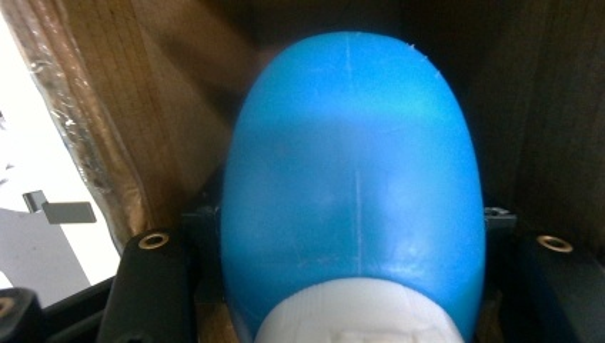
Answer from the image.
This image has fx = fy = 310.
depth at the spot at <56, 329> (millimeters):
64
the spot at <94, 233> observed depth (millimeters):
283
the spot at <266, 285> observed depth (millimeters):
65
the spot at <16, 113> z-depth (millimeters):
242
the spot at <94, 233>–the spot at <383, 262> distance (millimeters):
306
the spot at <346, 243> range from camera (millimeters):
62
